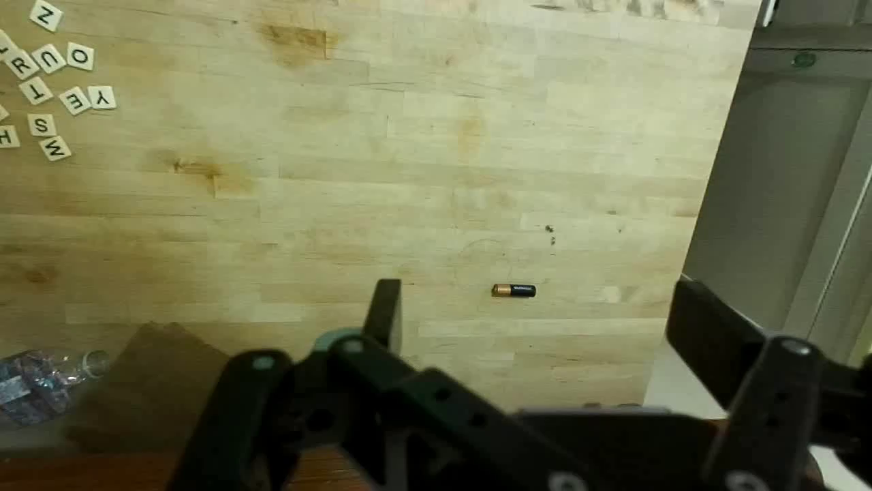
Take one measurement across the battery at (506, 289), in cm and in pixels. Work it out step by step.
True size ≈ 5.6 cm
Edge pixels: (491, 289), (536, 291)
Size in pixels = √((536 - 491)² + (291 - 289)²) = 45 px
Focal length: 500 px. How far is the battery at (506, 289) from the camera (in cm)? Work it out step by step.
Depth = focal length × true size / size in pixels = 500 × 5.6 / 45 = 62.2 cm
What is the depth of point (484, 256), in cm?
57.5
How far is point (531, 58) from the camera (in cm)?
50.0
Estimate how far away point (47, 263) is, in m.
0.489
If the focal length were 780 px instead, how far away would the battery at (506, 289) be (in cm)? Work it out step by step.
Depth = focal length × true size / size in pixels = 780 × 5.6 / 45 = 97.1 cm
